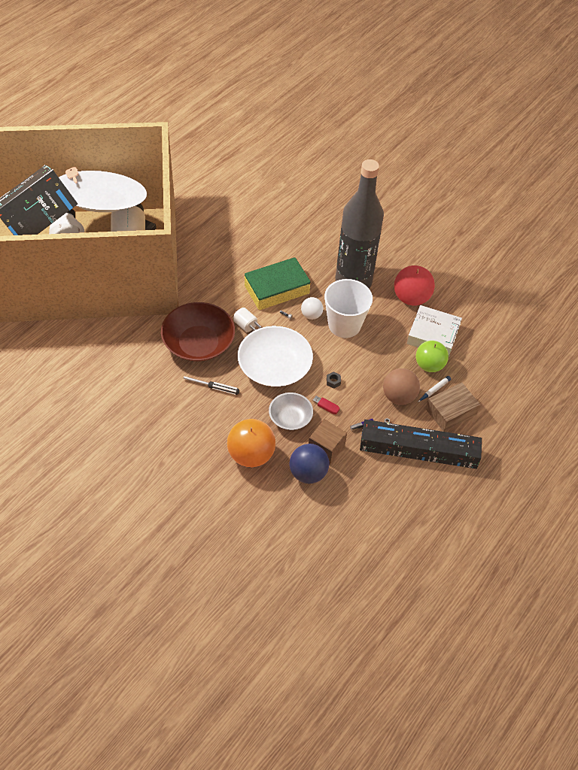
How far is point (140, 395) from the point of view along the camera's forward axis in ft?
5.46

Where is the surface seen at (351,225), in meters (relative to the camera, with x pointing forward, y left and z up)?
(1.680, -0.116, 0.293)

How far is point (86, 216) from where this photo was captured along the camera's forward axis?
6.285 ft

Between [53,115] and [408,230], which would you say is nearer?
[408,230]

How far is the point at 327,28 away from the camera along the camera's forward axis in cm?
233.3

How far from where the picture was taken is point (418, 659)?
140.6cm

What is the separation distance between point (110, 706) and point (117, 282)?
2.457 feet

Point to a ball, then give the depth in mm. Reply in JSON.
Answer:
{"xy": [311, 308], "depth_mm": 1750}

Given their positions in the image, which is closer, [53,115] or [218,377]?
[218,377]

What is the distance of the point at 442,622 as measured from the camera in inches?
56.76

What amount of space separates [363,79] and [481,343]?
2.710 ft

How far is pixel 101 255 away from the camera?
1.62 metres

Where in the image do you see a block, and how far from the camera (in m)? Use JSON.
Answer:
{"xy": [452, 406], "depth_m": 1.637}

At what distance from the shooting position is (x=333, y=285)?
68.03 inches

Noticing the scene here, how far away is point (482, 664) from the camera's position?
1.41 metres

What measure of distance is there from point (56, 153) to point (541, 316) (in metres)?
1.01

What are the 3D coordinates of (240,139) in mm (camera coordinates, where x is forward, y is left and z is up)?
(2077, 110, 559)

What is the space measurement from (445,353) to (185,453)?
0.51 metres
